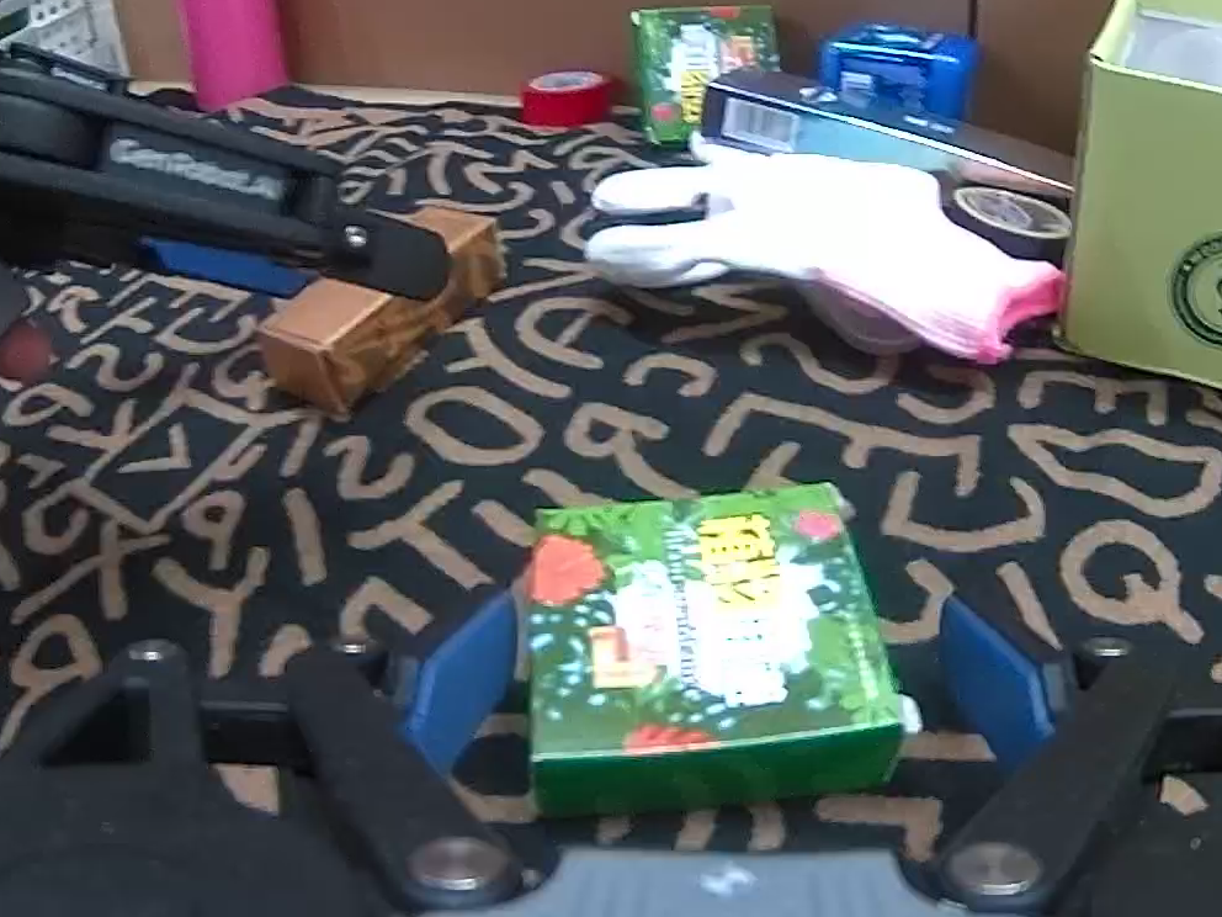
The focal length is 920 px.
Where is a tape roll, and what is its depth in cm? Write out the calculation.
Pixel: (567, 99)
Opposite edges: (521, 99), (611, 99)
Apparent size = 611 − 521 = 90 px
Real size ≈ 4.4 cm
Depth = focal length × real size / apparent size = 920 × 4.4 / 90 = 45.0 cm
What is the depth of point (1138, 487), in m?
0.206
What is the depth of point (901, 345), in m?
0.251
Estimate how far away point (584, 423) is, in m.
0.235
